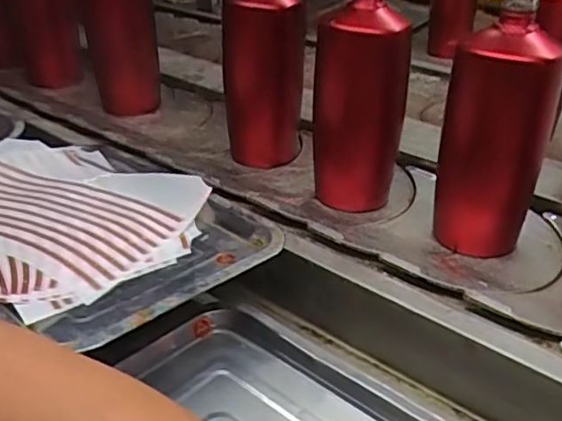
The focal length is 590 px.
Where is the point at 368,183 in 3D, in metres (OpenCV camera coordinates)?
(0.084, -0.026, 0.563)

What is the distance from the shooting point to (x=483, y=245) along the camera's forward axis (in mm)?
505

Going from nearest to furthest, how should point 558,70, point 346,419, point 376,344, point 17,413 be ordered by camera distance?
point 17,413 < point 346,419 < point 558,70 < point 376,344

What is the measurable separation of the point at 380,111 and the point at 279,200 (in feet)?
0.411

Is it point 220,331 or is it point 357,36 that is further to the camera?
point 357,36

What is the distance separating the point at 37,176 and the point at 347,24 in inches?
12.76

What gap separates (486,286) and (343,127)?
193mm

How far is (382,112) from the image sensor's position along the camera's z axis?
0.534 m

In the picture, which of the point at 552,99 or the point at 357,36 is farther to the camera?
the point at 357,36

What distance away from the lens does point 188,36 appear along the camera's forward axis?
124.0 cm

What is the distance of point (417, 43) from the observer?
49.27 inches

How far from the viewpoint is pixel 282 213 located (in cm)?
55.1

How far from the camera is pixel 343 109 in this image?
532 mm

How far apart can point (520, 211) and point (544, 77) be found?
119 millimetres

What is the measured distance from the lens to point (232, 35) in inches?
21.69

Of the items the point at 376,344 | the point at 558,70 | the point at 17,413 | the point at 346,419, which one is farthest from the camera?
the point at 376,344

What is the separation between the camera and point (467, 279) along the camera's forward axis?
456 millimetres

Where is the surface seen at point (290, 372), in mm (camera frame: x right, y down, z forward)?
(6, 112, 402)

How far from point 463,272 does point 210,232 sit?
0.208m

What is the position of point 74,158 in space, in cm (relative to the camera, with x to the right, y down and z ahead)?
(-21.4, -5.4, 62.8)

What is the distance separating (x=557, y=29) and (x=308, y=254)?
0.411 m

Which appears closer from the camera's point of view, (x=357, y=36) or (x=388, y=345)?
(x=388, y=345)

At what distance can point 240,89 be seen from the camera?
630 mm
